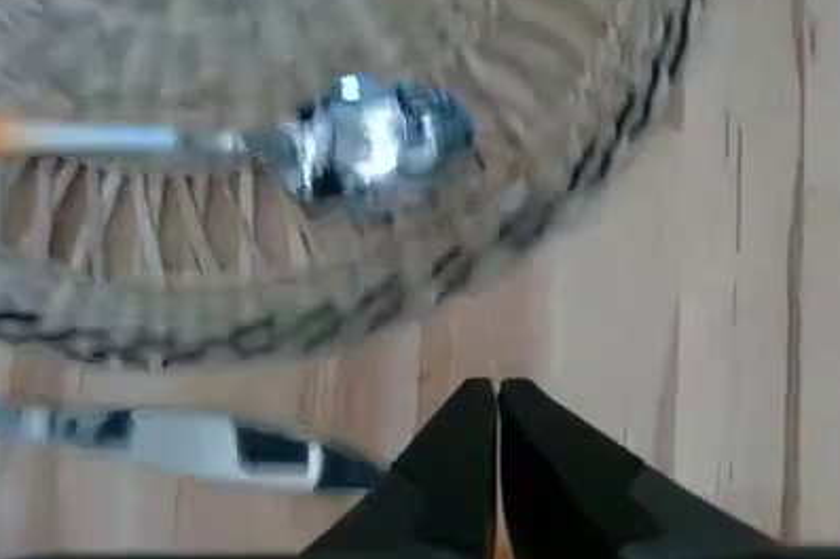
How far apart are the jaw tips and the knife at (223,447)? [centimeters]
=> 14.0
